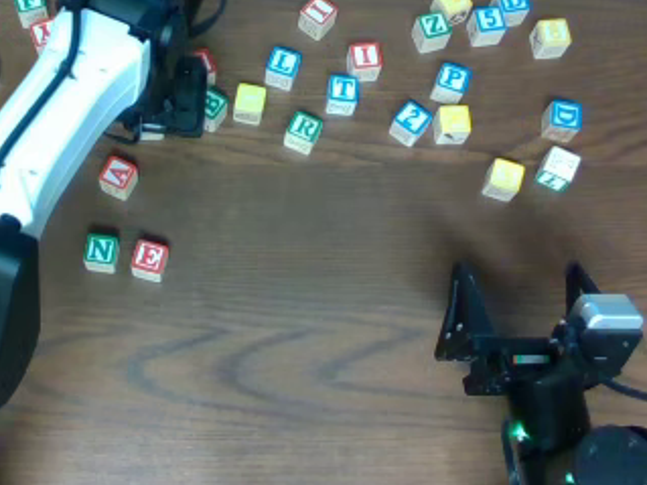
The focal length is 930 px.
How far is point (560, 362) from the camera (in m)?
0.702
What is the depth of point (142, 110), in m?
0.768
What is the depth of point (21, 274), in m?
0.483
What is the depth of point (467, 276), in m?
0.735
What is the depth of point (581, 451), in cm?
60.1
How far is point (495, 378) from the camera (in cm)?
70.3
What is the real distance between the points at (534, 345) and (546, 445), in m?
0.073
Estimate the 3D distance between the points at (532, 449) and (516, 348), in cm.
7.6
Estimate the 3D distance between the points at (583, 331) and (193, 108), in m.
0.375
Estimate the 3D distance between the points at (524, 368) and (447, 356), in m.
0.065
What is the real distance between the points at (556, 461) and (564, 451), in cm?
1.5
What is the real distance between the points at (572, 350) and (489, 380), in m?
0.109
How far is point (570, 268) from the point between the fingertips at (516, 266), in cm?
4.8
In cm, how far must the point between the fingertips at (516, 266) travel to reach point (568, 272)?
4.8
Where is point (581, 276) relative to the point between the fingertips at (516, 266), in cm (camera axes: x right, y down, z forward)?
5.0, 0.8, -0.8
